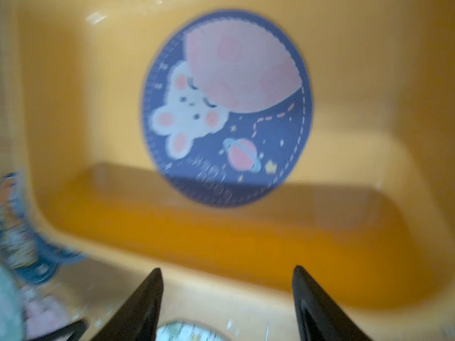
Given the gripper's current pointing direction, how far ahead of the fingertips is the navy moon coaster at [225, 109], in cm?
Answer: 13.3 cm
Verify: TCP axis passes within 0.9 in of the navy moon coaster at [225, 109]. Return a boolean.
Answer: False
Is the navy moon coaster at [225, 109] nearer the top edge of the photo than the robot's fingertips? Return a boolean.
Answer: True
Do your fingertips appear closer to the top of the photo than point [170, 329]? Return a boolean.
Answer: True
